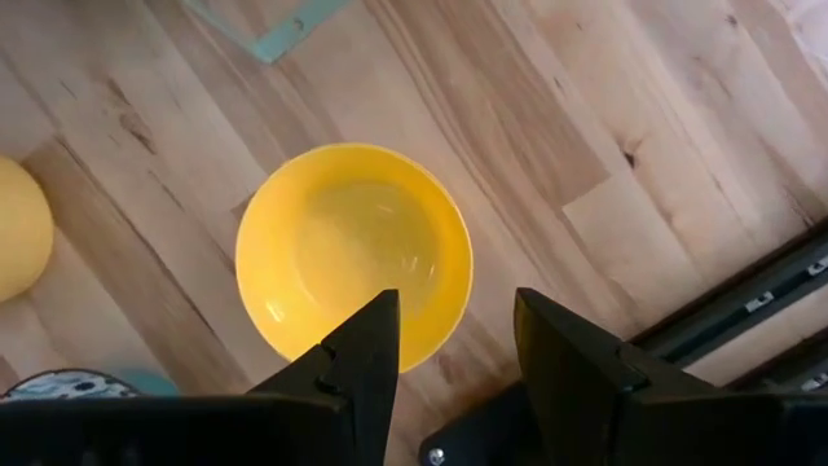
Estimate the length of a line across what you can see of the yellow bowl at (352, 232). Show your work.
Actual size ≈ 11.9 cm
Edges: (237, 243), (471, 266)
Size in the image = √((471 − 237)² + (266 − 243)²) = 235 px
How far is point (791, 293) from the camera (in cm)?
22.7
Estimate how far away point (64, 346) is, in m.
0.27
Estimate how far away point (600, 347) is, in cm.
7.2
